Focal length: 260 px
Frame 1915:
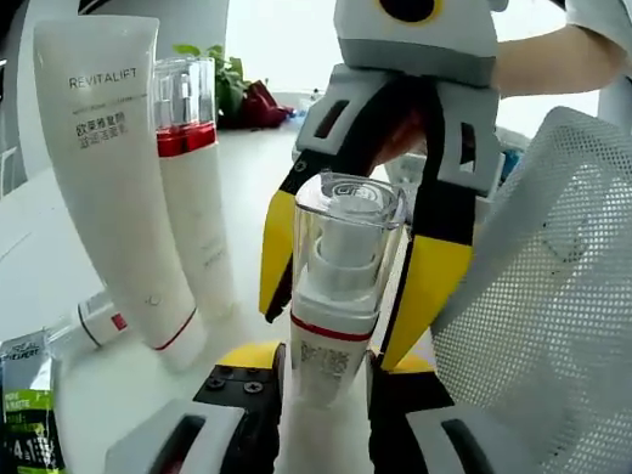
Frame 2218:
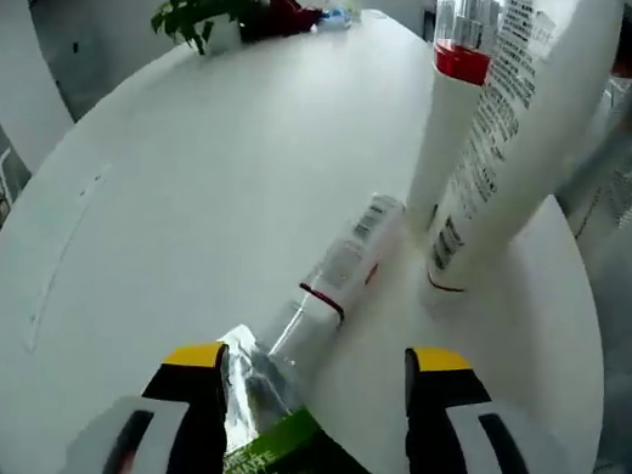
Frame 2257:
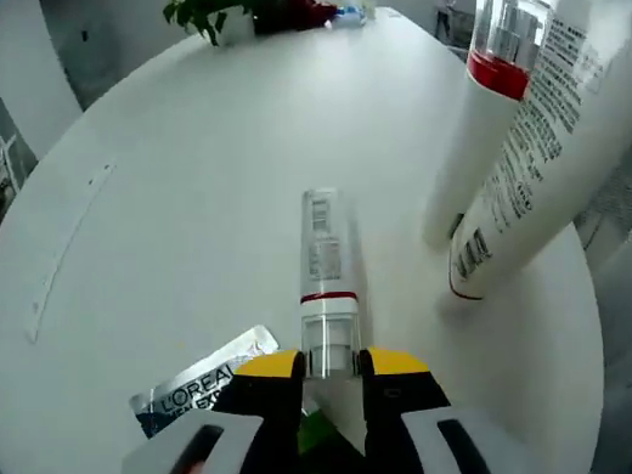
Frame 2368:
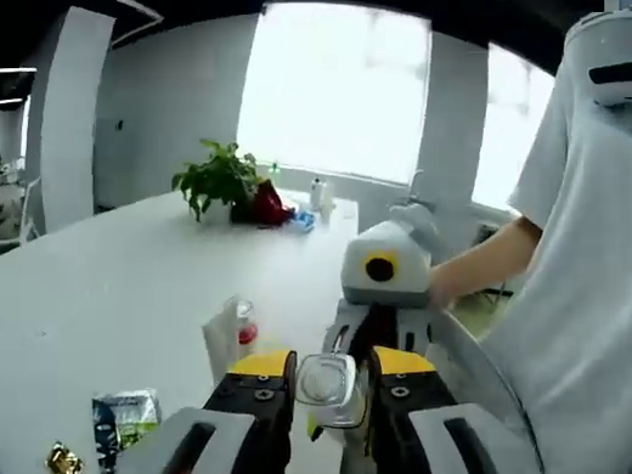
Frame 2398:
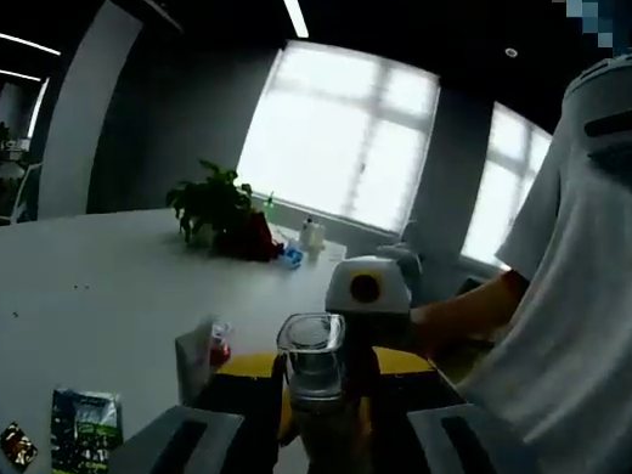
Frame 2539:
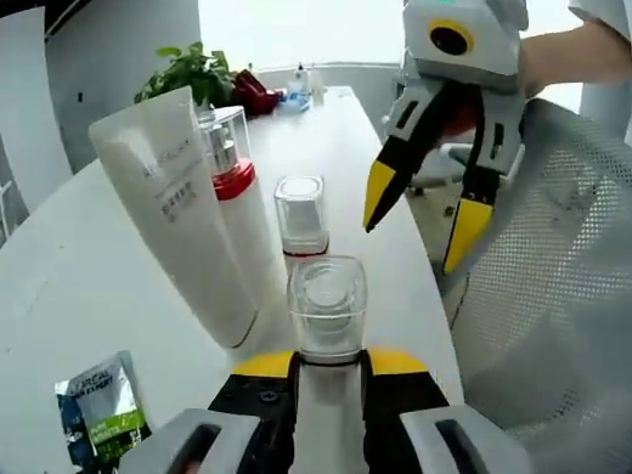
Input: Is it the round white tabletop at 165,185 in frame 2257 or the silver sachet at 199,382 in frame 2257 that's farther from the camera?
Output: the round white tabletop
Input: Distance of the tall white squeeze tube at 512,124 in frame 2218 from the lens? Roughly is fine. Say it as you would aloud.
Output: five centimetres
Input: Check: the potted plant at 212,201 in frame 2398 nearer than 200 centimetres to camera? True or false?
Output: true
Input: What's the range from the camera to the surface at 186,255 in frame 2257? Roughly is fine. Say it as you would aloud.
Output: eighteen centimetres
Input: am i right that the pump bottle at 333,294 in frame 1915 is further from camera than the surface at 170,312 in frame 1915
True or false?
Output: false
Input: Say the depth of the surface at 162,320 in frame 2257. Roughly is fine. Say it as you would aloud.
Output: sixteen centimetres
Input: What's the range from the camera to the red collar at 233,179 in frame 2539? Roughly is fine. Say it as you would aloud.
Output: fourteen centimetres
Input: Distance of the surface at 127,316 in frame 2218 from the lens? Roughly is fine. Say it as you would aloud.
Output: sixteen centimetres
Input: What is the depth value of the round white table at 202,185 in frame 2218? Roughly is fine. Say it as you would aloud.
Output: twenty-three centimetres
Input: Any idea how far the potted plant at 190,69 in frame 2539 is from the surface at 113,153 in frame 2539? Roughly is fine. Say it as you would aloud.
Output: eighty-three centimetres
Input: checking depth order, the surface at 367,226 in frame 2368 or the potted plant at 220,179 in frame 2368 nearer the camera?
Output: the potted plant at 220,179 in frame 2368
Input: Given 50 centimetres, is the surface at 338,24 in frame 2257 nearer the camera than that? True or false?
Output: false
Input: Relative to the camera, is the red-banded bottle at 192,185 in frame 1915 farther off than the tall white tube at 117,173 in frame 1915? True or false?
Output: true
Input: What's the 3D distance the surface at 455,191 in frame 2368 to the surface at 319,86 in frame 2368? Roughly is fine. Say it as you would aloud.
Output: one hundred sixty-six centimetres
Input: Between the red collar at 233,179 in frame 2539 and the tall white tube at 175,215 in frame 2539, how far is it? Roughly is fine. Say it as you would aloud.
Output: five centimetres
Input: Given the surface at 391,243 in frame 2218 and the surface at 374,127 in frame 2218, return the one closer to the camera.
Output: the surface at 391,243 in frame 2218
